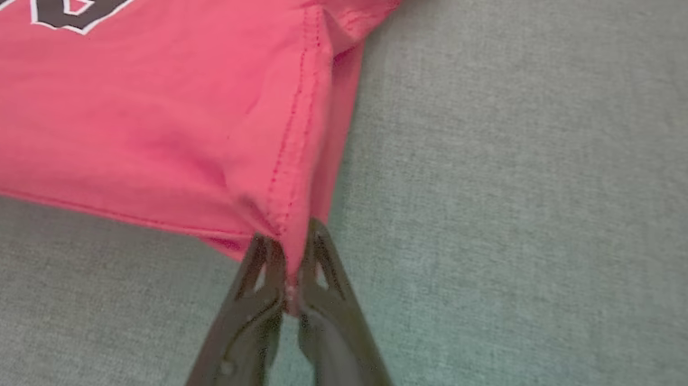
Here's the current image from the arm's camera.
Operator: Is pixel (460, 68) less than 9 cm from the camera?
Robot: no
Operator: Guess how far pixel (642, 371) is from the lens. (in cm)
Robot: 16.0 cm
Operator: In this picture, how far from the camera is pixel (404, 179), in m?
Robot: 0.181 m
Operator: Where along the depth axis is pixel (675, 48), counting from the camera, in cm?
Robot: 23.0 cm
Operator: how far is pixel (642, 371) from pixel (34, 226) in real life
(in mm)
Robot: 226 mm
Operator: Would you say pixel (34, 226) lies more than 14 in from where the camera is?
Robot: no
